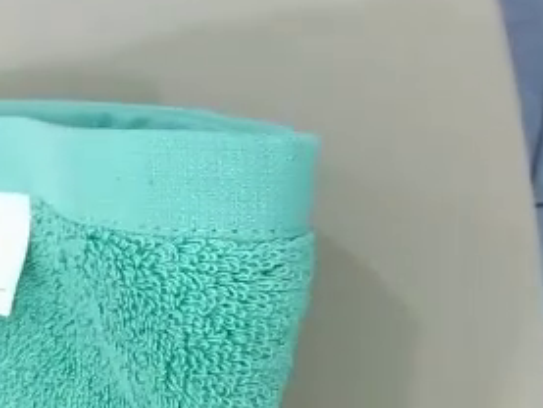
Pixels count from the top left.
Q: What distance is the point at 338,326 from the camera at? Measure in centimetres. Reply in plain English.
A: That's 20.4 centimetres.
Q: whats closer to the camera the point at 298,18 or the point at 136,189
Reply in plain English.
A: That's the point at 136,189.
Q: How far does the camera sit from the point at 377,120? Measure in centimetres. Reply in plain English.
A: Looks like 20.5 centimetres.
Q: Measure the point at 436,14 to the point at 506,220, straight line. Measure in centimetres. Reply in plain English.
A: It comes to 6.5 centimetres.
